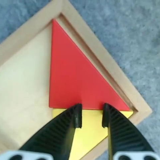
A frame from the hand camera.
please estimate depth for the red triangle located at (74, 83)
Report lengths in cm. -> Looks like 12.2 cm.
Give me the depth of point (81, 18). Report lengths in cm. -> The camera is 11.2 cm from point (81, 18).
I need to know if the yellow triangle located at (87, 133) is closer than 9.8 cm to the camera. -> no
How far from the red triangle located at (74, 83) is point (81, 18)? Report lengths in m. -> It comes to 0.050 m.
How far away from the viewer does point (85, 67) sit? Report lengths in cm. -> 12.0 cm from the camera.
